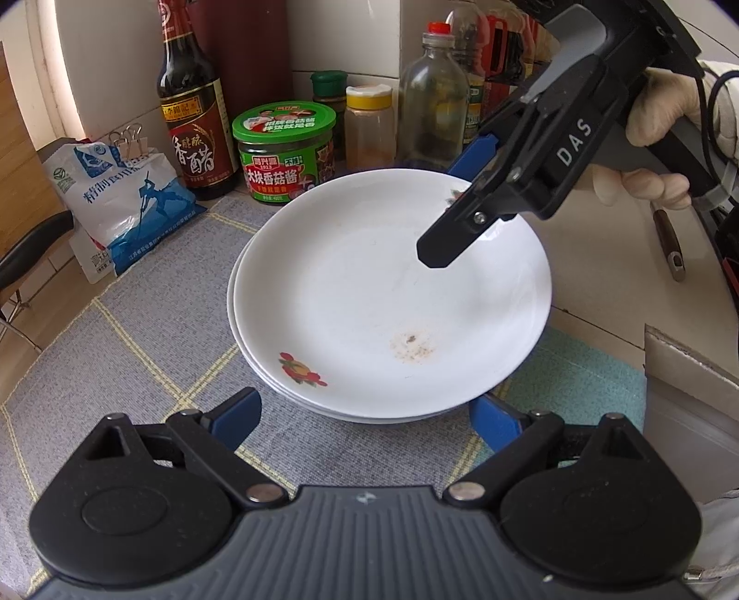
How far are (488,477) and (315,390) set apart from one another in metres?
0.10

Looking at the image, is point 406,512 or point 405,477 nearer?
point 406,512

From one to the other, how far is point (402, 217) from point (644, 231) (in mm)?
336

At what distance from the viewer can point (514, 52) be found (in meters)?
0.35

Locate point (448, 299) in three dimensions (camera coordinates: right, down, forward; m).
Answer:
(0.044, -0.005, 0.182)

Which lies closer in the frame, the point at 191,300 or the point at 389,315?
the point at 389,315

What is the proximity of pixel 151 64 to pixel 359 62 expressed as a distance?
0.26 meters

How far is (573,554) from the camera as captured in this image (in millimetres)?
37

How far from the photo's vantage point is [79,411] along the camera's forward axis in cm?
17.7

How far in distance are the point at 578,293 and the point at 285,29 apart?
42.1 centimetres

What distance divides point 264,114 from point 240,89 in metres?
0.06

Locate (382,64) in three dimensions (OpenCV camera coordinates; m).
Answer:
(0.018, -0.271, 0.309)

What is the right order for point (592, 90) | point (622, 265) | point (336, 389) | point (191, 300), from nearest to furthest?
point (592, 90) < point (336, 389) < point (191, 300) < point (622, 265)

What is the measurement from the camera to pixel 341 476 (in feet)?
0.54

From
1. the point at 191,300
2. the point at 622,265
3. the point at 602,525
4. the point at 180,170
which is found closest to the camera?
the point at 602,525

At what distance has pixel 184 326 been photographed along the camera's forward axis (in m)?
0.23

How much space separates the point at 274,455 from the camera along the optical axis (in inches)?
6.70

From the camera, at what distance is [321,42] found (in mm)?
318

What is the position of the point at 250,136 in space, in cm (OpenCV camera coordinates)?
(-10.3, -15.5, 26.8)

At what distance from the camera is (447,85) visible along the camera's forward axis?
0.26 meters

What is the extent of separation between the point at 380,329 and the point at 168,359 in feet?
0.49

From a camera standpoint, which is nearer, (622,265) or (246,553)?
(246,553)

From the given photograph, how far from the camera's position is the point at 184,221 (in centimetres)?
30.2
